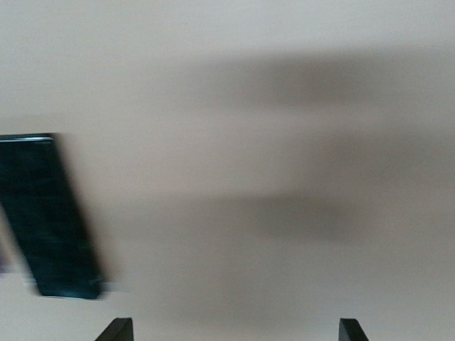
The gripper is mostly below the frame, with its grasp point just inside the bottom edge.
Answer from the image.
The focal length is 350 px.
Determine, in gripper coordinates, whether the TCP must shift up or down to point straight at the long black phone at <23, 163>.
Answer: up
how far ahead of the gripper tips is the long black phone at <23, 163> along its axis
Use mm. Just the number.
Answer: 114
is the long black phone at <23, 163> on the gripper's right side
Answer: no
